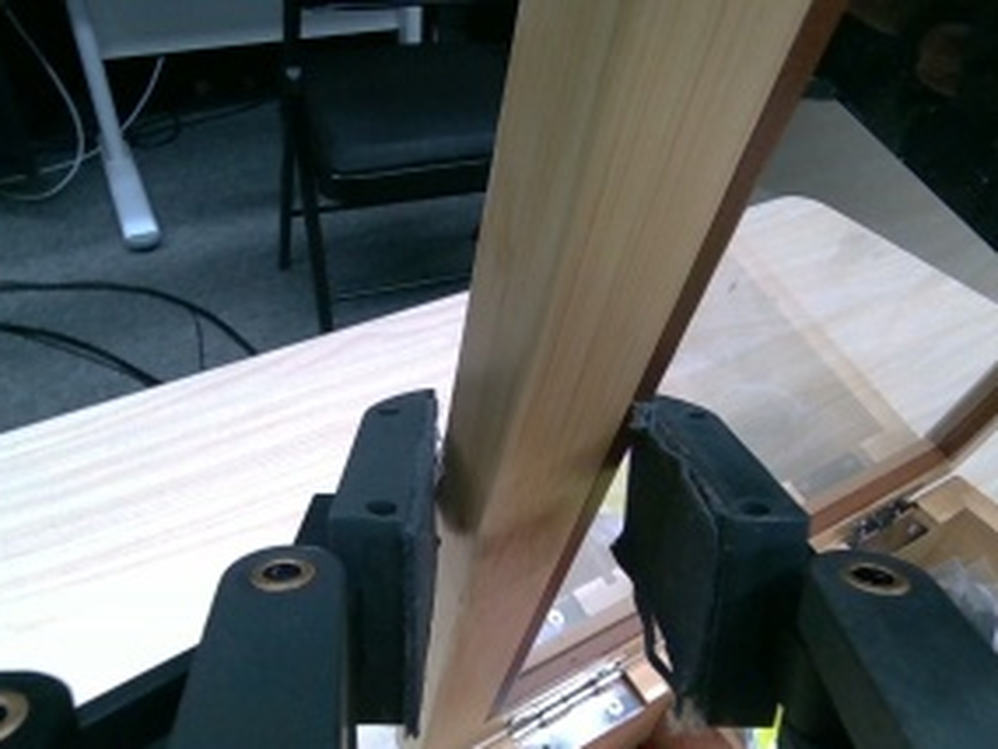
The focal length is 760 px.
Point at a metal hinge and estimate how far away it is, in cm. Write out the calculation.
Location: (569, 722)
Edge pixels: (522, 747), (627, 685)
Span in the image = √((627 − 522)² + (747 − 685)²) = 122 px
True span ≈ 3.5 cm
Distance = focal length × true span ÷ span in the image = 760 × 3.5 ÷ 122 = 21.8 cm
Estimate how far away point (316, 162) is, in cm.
105.9
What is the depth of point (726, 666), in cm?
7.9
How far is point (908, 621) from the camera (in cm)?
6.2
